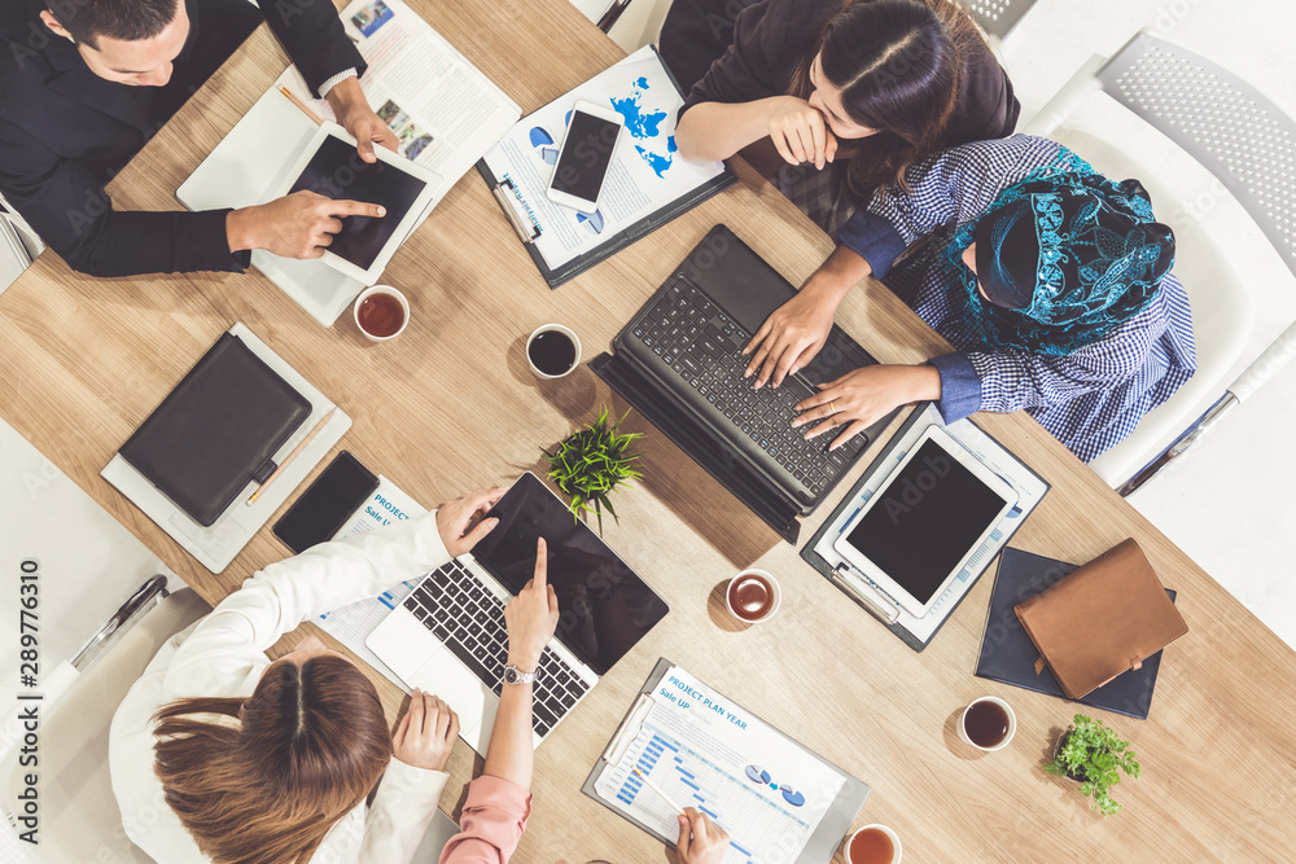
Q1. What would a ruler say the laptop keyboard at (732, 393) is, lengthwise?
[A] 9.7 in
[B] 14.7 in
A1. [B]

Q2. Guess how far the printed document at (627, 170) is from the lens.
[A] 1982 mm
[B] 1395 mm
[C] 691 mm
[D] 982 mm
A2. [B]

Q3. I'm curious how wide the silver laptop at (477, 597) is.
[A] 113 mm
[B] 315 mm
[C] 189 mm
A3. [B]

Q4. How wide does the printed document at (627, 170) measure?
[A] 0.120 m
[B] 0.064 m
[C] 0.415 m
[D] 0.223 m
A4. [D]

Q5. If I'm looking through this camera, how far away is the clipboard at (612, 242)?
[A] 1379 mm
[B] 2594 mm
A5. [A]

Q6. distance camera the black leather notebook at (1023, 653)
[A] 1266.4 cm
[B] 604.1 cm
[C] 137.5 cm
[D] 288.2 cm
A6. [C]

